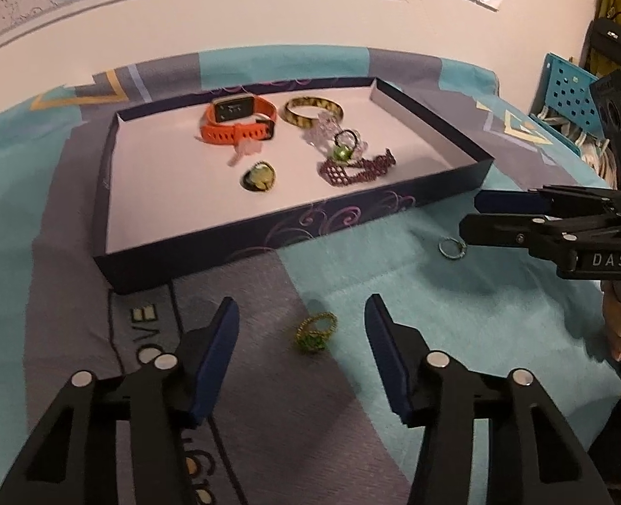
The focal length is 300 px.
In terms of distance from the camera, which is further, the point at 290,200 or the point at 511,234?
the point at 290,200

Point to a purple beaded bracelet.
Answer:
(355, 168)

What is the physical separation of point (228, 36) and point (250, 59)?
0.150 ft

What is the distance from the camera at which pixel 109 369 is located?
0.113m

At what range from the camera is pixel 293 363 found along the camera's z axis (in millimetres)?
133

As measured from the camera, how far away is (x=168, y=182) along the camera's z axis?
19.9 centimetres

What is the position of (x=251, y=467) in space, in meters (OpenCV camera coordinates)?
(-0.023, 0.090, 0.099)

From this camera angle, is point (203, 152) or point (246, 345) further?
point (203, 152)

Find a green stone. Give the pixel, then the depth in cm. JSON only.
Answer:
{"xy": [316, 332], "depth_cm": 13.8}

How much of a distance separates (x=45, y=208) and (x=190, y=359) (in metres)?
0.208

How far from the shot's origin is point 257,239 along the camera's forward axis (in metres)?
0.158

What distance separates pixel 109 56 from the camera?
25.2 centimetres

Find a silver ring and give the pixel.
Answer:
(452, 247)

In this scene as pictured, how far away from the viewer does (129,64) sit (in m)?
0.268

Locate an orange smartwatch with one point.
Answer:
(236, 119)

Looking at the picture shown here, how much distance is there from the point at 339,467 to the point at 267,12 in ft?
1.486

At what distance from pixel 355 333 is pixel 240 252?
2.90 inches

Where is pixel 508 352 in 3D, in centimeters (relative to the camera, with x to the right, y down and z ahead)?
(11.5, 6.1, 14.1)

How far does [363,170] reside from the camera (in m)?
0.231

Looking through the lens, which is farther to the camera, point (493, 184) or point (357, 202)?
point (493, 184)

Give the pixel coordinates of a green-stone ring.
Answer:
(343, 145)

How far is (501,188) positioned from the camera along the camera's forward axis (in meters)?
0.245

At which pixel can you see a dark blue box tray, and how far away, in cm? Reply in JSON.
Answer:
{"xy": [299, 230], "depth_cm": 16.8}
